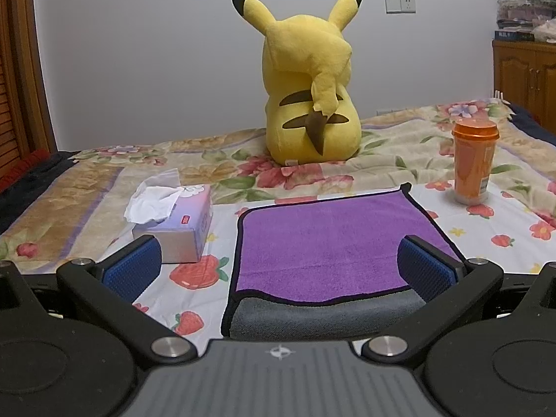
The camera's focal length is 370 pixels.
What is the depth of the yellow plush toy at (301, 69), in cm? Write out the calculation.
Actual size ≈ 35.0 cm
Edges: (298, 15), (308, 162)
Size in pixels = √((308 − 298)² + (162 − 15)²) = 147 px
Depth = focal length × actual size ÷ size in pixels = 370 × 35.0 ÷ 147 = 88.1 cm
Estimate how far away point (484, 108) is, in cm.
111.0
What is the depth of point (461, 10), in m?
1.777
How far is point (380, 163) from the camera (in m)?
0.824
